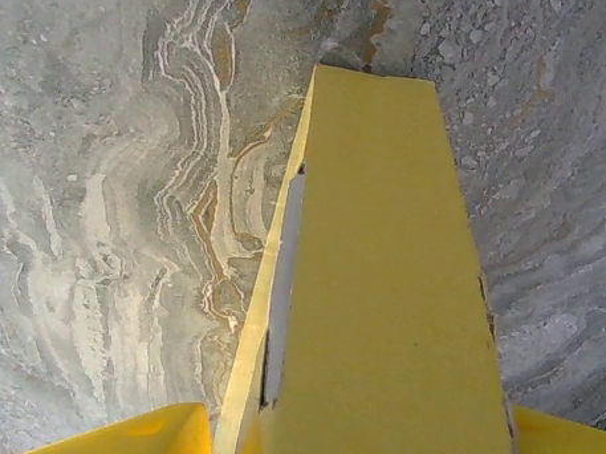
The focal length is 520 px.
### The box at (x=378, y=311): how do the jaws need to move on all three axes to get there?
7mm right / 27mm up / 3mm back

